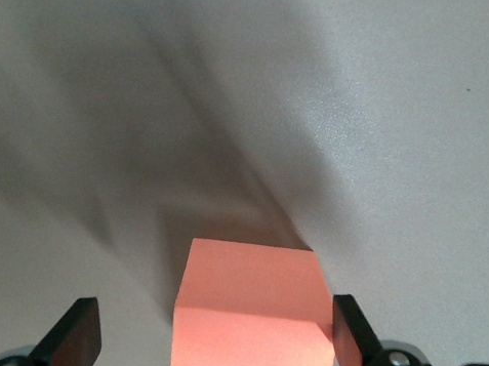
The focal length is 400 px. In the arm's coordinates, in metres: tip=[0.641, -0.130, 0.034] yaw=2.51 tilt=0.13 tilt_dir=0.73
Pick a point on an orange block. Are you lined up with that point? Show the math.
Orange block: at (253, 318)
Spot straight below the gripper: (217, 300)
Gap right in the picture ~ 0.015 m
Gap up in the picture ~ 0.007 m (measured in the arm's xy plane; from this camera angle, the point appears below the landing spot)
Picture right, in the arm's axes = (cos(yaw), sin(yaw)) = (cos(2.51), sin(2.51)) = (-0.807, 0.590)
Picture up, in the arm's axes = (-sin(yaw), cos(yaw)) = (-0.590, -0.807)
Move = gap right * picture right + gap up * picture up = 0.015 * (-0.807, 0.590) + 0.007 * (-0.590, -0.807) = (-0.016, 0.003) m
Goal = tip + move = (0.641, -0.130) + (-0.016, 0.003) = (0.625, -0.127) m
Length of the move = sqrt((-0.016)**2 + 0.003**2) = 0.016 m
Lined up (within 0.02 m)? 0.016 < 0.02, so yes
